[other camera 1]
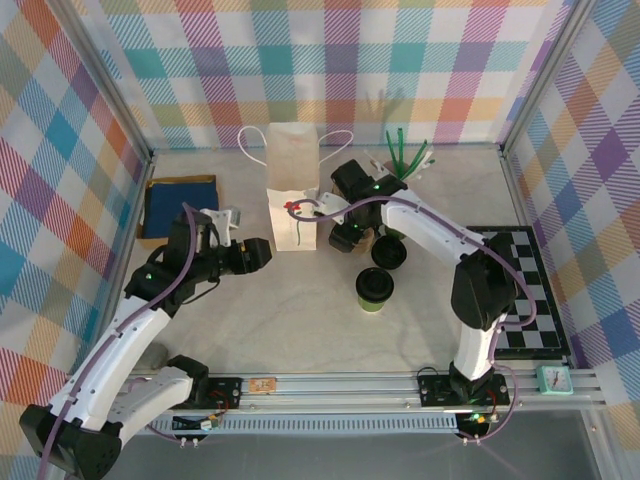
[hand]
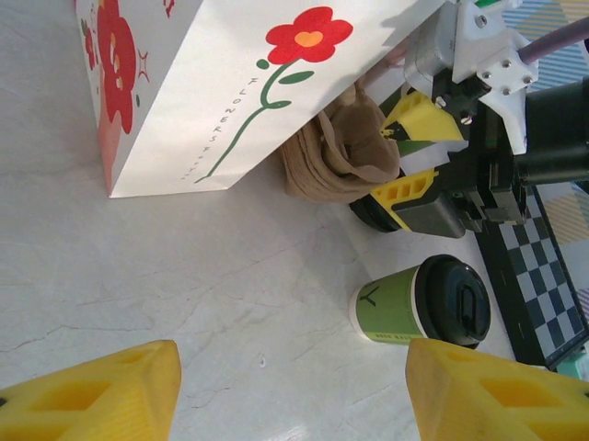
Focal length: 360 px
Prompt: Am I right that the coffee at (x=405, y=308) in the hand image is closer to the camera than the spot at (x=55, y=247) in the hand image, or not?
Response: no

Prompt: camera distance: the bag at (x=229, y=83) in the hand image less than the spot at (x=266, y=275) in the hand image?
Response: yes

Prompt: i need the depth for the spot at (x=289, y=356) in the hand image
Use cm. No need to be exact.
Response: 34 centimetres

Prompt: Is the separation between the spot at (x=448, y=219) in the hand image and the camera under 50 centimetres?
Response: yes

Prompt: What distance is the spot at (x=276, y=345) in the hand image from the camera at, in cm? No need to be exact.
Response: 34 centimetres

